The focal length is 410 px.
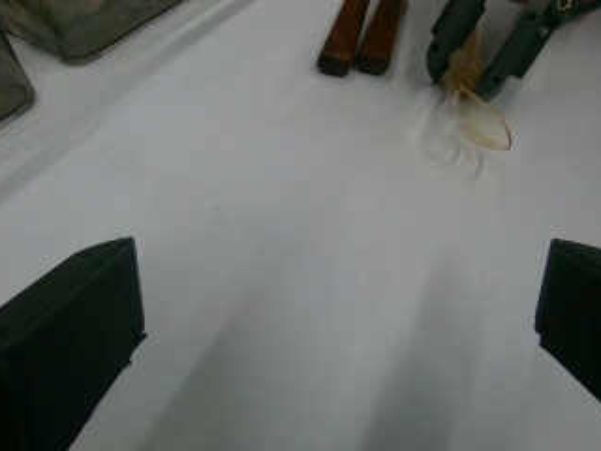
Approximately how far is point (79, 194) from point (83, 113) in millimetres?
46

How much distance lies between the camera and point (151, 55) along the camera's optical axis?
20.2cm

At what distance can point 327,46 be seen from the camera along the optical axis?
0.198m

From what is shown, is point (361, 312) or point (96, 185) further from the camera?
point (96, 185)

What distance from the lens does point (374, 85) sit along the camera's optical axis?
0.665ft

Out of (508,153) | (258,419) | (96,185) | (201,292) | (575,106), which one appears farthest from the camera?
(575,106)

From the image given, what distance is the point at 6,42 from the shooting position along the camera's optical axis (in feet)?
0.506

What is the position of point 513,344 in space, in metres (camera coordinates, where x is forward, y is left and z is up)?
(0.130, -0.068, -0.038)

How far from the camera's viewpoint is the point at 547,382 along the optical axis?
0.124m

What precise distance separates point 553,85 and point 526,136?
0.169 feet

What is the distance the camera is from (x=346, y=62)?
19.5 cm

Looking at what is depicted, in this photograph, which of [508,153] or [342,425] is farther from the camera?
[508,153]

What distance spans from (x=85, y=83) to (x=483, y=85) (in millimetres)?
183

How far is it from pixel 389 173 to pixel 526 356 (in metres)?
0.083

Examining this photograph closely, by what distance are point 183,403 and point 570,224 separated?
15.6cm

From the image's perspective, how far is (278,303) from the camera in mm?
131

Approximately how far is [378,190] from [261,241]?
2.05 inches

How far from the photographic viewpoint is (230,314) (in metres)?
0.128

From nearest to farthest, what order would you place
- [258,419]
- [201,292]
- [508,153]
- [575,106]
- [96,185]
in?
[258,419] < [201,292] < [96,185] < [508,153] < [575,106]

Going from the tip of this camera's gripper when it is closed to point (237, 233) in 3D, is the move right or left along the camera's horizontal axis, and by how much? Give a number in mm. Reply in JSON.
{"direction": "left", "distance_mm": 32}

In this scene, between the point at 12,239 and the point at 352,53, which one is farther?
the point at 352,53

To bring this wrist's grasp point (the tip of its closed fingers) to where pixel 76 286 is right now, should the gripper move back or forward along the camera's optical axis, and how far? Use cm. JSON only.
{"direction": "back", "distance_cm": 4.5}

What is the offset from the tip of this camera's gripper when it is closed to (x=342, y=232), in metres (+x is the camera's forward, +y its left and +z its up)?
(0.036, -0.005, 0.005)

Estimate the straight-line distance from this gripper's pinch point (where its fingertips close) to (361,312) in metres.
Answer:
0.029

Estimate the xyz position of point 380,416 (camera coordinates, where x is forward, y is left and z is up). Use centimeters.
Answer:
(11.4, -2.2, -5.4)

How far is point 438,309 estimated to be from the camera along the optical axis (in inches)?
5.31

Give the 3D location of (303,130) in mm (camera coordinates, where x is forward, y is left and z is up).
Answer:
(179, -1, 42)
